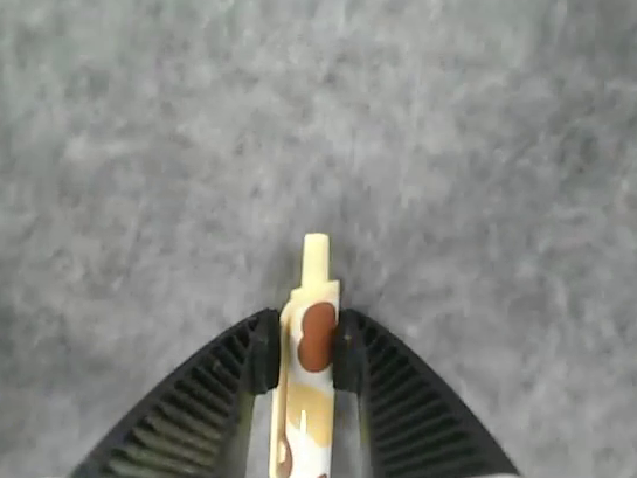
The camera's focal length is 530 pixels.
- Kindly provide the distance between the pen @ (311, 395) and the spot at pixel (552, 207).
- A straight line from the pen @ (311, 395) to the spot at pixel (552, 207) would be 0.069 meters long.
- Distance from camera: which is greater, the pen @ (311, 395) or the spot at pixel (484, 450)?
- Ranking the pen @ (311, 395) and the spot at pixel (484, 450) by depth, the farther comes out as the pen @ (311, 395).
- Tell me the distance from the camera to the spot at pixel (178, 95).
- From the viewpoint of this photo, the spot at pixel (178, 95) is 0.119 meters away.
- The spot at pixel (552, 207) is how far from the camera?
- Relative to the camera, the spot at pixel (552, 207) sits at a depth of 0.119 meters.
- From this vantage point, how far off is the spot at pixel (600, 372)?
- Looking through the camera, the spot at pixel (600, 372) is about 0.126 meters away.
